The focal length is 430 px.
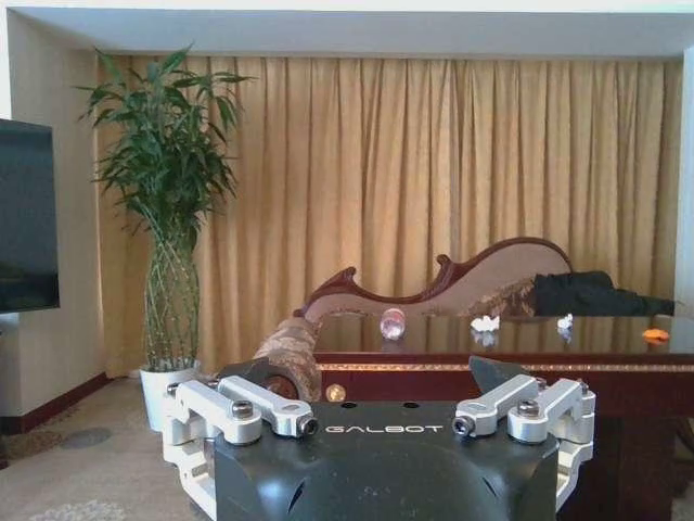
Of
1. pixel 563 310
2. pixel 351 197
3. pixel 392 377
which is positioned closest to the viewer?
pixel 392 377

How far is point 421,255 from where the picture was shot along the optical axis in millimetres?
3076

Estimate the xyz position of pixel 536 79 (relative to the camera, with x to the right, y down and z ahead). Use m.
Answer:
(1.353, -1.341, 3.068)

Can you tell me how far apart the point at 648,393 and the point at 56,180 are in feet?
10.093

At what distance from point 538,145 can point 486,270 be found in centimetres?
118.2

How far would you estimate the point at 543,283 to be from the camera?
210.1 centimetres

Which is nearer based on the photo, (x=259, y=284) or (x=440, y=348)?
(x=440, y=348)

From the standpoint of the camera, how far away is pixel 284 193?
306.5 cm

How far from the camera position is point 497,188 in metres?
3.118

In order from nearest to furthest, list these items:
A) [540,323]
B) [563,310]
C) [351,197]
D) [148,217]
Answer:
[540,323], [563,310], [148,217], [351,197]

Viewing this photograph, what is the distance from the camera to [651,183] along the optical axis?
3093 millimetres

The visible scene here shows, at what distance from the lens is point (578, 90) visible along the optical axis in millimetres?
3072

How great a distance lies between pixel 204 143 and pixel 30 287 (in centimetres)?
116.1

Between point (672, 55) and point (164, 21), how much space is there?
10.550 ft

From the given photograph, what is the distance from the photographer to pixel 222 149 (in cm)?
298.6

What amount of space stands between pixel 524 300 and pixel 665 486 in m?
1.061

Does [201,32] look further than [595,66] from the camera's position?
No

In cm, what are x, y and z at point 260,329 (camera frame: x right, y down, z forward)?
(-64.2, 46.6, 311.9)

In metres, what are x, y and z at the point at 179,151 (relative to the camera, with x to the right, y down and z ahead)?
(-0.915, -0.616, 2.301)

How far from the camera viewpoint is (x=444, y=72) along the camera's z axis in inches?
118.69

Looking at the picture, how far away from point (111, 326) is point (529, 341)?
2967 millimetres

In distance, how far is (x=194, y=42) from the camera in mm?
2691

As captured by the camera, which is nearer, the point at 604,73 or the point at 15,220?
the point at 15,220
